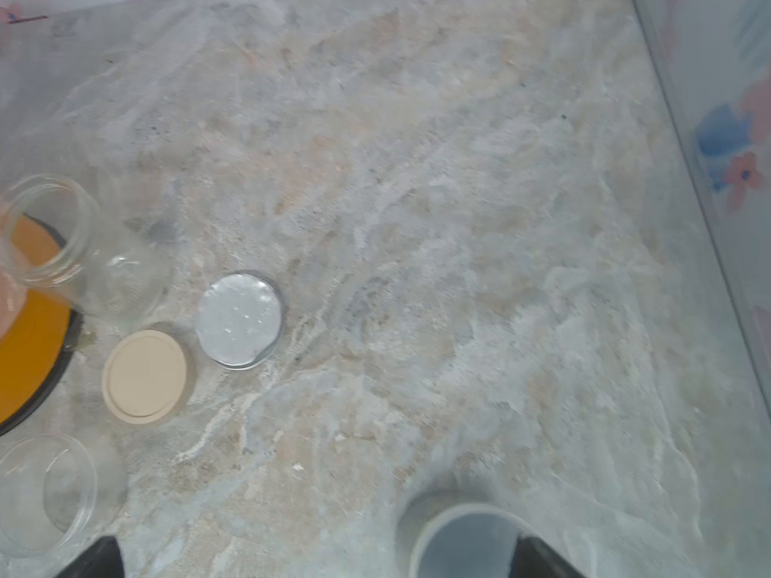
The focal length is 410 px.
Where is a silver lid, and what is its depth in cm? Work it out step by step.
Location: (240, 308)
Edges: (221, 364), (257, 278)
Span in pixels = sqrt((257 - 221)^2 + (364 - 278)^2) = 93 px
True span ≈ 8.3 cm
Depth = focal length * true span / span in pixels = 410 * 8.3 / 93 = 36.6 cm
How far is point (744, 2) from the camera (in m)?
0.362
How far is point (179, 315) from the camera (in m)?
0.397
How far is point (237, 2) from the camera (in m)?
0.498
